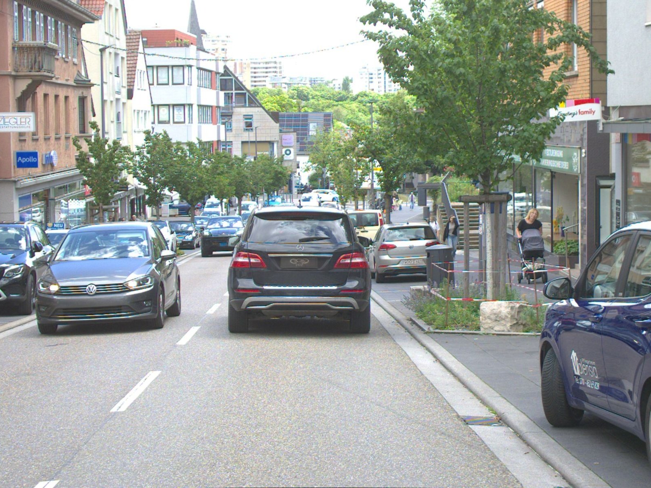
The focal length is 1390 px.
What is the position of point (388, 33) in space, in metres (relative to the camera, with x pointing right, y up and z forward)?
(0.93, 3.09, 20.54)

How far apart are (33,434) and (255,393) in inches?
111

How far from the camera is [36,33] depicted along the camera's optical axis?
1889 inches

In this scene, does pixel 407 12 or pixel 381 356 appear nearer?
pixel 381 356

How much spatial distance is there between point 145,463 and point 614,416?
2.92 metres

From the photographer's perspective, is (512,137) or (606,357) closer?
(606,357)

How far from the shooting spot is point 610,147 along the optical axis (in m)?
30.1

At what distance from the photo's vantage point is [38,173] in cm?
4781

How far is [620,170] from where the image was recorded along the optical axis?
30151 millimetres

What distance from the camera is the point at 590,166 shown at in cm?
3067

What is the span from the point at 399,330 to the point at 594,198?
12.5m

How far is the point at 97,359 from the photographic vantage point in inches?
610

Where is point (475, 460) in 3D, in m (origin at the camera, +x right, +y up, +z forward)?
(0.95, -1.36, 8.81)

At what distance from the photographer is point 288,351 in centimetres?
1621

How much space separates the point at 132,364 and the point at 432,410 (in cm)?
465

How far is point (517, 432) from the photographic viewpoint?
1019 centimetres

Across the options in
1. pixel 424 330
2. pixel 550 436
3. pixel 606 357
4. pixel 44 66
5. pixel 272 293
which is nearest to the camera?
pixel 606 357

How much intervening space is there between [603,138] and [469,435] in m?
21.1

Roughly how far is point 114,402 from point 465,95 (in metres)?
9.68

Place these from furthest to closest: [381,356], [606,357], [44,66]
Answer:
[44,66] → [381,356] → [606,357]

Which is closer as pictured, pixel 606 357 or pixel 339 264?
pixel 606 357

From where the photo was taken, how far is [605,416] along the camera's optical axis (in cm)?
899

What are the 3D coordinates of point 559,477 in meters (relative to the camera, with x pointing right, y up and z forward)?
(1.40, -1.39, 8.34)
